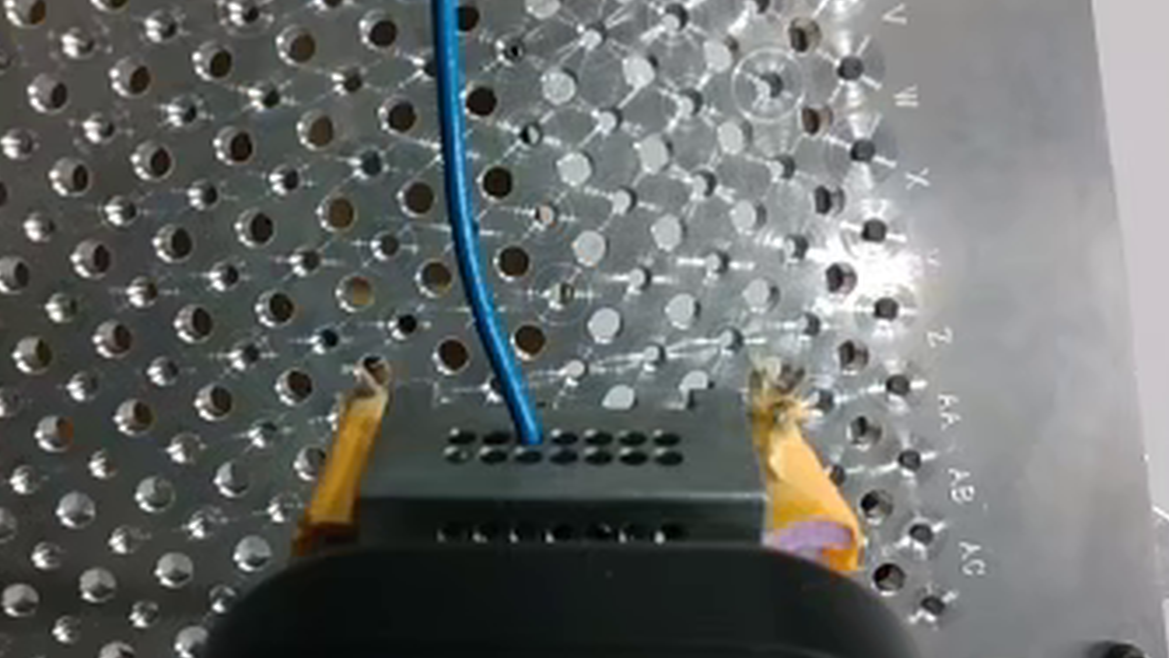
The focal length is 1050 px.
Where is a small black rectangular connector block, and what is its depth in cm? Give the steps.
Location: (638, 474)
Edge pixels: (368, 467), (757, 463)
Size in pixels = √((757 - 368)² + (467 - 463)²) = 389 px
Actual size ≈ 4.1 cm
Depth = focal length × actual size / size in pixels = 1050 × 4.1 / 389 = 11.1 cm
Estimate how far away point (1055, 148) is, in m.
0.278
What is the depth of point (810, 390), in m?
0.286
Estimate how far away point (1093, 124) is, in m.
0.278
